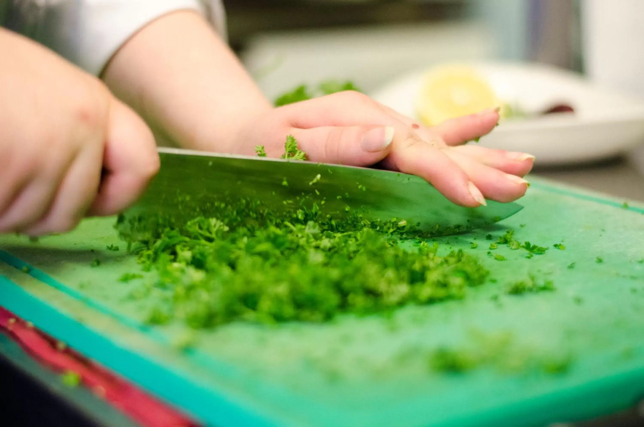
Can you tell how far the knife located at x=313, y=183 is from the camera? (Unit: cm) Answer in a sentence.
The camera is 52.0cm from the knife located at x=313, y=183.
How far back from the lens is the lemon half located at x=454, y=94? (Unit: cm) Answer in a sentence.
I'd estimate 80.5cm.
